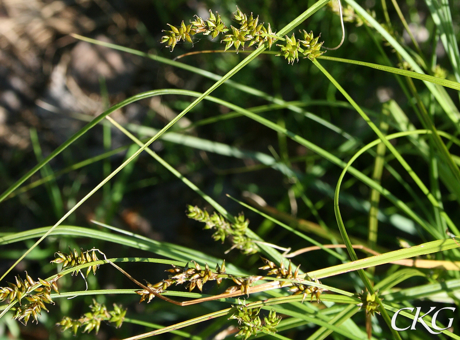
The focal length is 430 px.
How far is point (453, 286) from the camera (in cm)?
14.5
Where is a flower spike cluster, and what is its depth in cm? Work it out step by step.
Pixel: (243, 36)
Opposite edges: (163, 30), (321, 45)
Apparent span = sqrt((321 - 163)**2 + (45 - 30)**2) = 159 px
Real span ~ 4.0 cm
Distance = focal length * real span / apparent span = 430 * 4.0 / 159 = 10.8 cm
